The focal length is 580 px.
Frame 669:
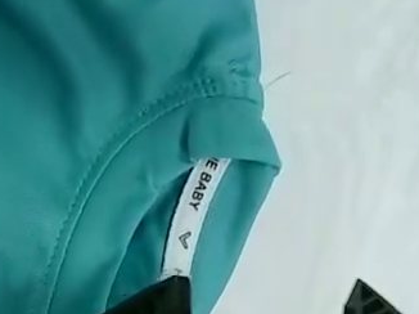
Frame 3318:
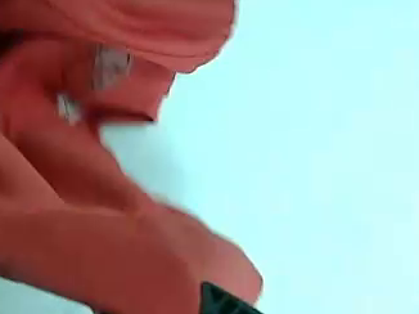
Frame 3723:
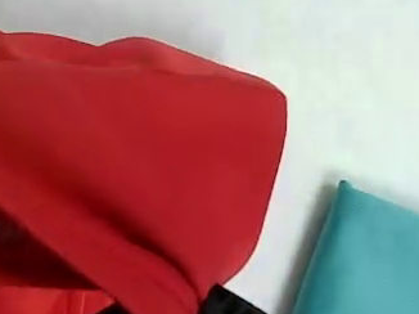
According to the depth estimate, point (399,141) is 23.7 cm from the camera.
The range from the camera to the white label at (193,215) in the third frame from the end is 16.6 cm.
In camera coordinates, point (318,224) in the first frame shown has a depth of 19.0 cm.
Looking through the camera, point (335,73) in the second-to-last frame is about 29.7 cm away.
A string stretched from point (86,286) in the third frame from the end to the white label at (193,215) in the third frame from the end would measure 3.8 cm.
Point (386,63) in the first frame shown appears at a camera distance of 17.9 cm.
